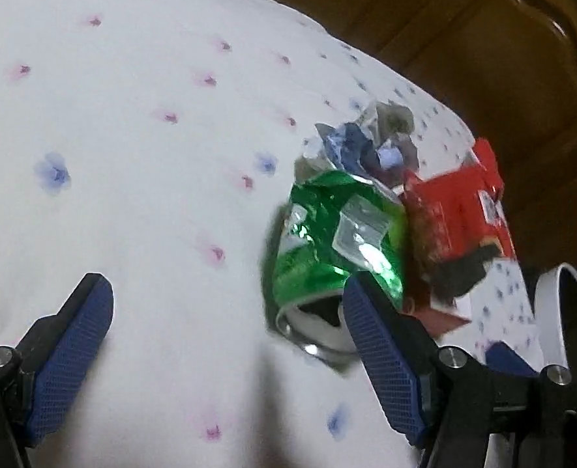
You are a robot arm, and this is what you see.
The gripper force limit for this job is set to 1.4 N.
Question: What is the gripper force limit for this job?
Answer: The gripper force limit for this job is 1.4 N.

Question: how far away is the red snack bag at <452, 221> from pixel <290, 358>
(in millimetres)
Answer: 95 mm

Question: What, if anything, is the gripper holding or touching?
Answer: Possibly the shiny green item

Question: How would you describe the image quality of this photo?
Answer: Soft and somewhat blurry

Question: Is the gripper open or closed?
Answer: The gripper is open, with a wide gap between its fingers.

